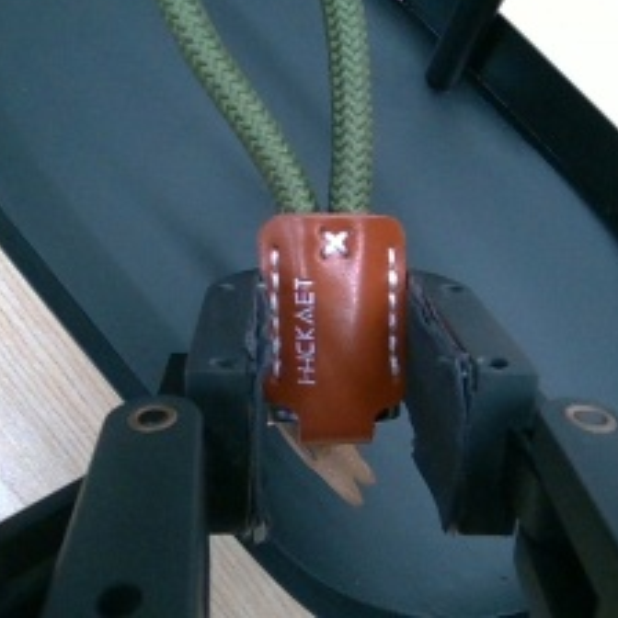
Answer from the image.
range to the tan leather tag (inches) ... 3
range to the black oval tray (inches) ... 8
distance between the tan leather tag at (329, 255) and the black oval tray at (86, 153) (inches) ... 6
